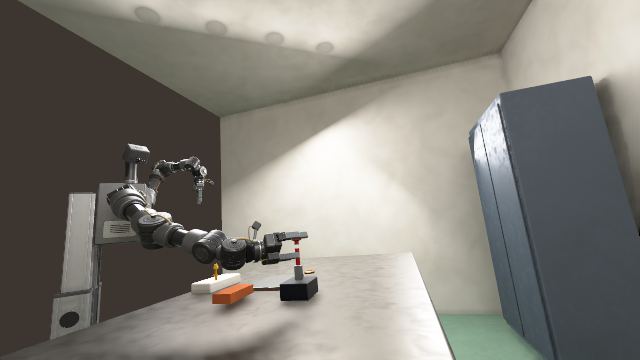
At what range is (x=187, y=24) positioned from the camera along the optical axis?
7.783ft

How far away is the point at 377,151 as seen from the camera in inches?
135.84

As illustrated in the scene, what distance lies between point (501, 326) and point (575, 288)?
114.3 cm

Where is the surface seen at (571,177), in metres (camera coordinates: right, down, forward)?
(1.668, -0.017, 1.724)

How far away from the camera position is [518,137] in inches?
72.72

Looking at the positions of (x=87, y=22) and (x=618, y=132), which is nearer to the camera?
(x=618, y=132)

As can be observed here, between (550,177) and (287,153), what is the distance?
9.612 feet

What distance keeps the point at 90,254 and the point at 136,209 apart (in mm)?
455

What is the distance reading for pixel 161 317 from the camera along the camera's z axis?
805 mm

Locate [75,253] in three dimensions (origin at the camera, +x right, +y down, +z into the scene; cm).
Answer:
(-106.1, 31.9, 112.8)

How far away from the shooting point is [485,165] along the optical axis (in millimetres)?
2351

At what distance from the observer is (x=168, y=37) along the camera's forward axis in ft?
8.219

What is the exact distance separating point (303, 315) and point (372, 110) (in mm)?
3227

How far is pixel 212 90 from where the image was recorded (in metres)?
3.478

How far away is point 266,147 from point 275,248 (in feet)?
10.858

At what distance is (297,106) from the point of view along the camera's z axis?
153.47 inches

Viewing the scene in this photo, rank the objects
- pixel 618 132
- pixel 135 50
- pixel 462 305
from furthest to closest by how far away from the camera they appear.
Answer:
1. pixel 462 305
2. pixel 135 50
3. pixel 618 132

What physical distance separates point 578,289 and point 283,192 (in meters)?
3.063

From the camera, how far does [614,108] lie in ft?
5.660

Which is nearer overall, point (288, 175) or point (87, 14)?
point (87, 14)

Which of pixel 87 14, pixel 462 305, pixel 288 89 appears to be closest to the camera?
pixel 87 14

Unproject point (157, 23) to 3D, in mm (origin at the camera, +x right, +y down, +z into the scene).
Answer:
(-1459, -1405, 2333)

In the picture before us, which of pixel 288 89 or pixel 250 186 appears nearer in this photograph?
pixel 288 89
